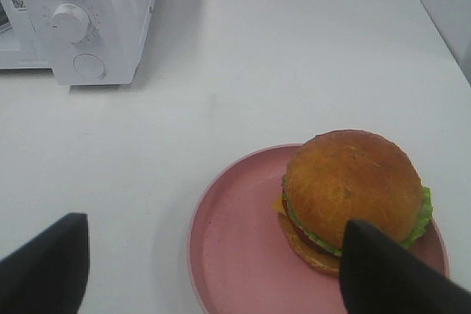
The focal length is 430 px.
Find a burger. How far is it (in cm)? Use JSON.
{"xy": [346, 175], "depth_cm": 30.3}
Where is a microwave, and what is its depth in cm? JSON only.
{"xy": [65, 7], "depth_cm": 44.4}
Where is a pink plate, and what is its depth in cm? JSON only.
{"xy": [274, 307], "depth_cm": 33.5}
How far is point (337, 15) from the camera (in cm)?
60.6
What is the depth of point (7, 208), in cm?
42.6
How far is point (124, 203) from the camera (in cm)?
41.6
